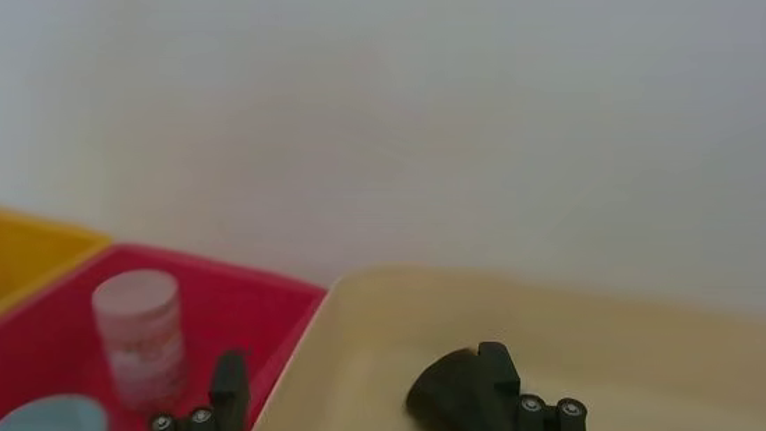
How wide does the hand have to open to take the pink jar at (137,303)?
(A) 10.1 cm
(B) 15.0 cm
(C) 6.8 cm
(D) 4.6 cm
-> (D) 4.6 cm
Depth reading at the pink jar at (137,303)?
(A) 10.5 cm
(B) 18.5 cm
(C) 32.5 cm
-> (C) 32.5 cm
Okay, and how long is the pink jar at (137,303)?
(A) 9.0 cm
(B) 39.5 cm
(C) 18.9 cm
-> (A) 9.0 cm
